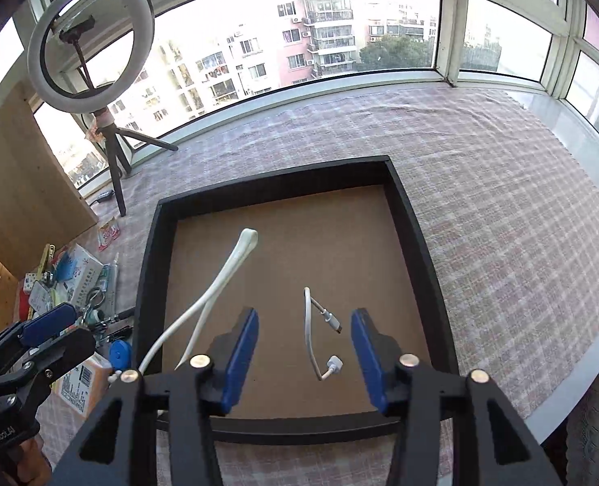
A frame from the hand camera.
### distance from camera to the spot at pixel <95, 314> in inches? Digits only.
11.7

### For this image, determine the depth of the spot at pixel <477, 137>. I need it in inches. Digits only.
14.9

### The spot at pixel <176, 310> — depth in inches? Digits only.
11.8

